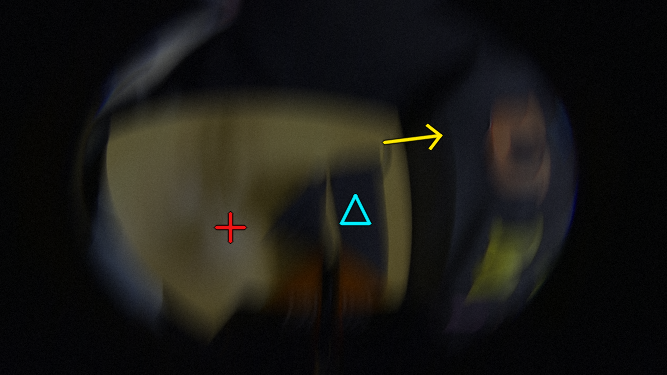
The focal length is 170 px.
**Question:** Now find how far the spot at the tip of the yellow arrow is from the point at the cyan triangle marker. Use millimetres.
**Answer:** 399

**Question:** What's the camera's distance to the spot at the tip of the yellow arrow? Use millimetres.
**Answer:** 430

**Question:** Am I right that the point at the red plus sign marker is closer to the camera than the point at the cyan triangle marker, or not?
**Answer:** yep

